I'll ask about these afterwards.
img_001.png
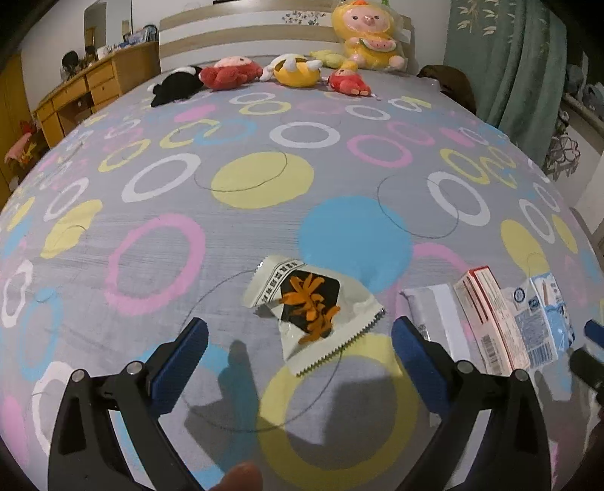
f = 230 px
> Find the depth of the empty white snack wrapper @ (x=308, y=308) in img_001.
Somewhere near 0.13 m.
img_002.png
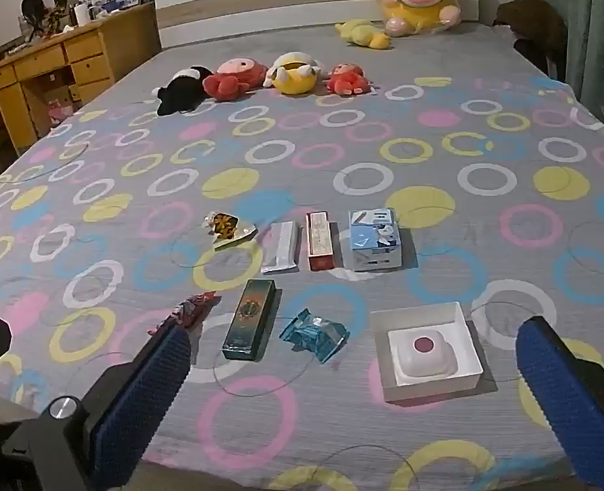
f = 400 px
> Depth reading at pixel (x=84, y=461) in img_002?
Approximately 0.07 m.
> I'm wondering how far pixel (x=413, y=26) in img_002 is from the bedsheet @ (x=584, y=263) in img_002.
Around 1.43 m.
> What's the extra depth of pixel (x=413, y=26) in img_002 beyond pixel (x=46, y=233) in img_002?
My estimate is 0.77 m.
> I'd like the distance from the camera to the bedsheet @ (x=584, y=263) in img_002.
Depth: 0.44 m.
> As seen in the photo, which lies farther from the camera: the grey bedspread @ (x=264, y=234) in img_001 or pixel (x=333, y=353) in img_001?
It would be the grey bedspread @ (x=264, y=234) in img_001.
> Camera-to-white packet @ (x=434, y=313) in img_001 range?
Approximately 0.14 m.
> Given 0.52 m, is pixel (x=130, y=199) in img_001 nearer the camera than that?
yes
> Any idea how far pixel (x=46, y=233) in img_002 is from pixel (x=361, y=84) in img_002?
Just about 0.88 m.
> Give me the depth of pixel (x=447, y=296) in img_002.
Looks like 0.46 m.
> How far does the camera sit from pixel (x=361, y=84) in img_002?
1.03 m from the camera.
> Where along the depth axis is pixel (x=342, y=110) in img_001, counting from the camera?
Depth: 0.41 m.
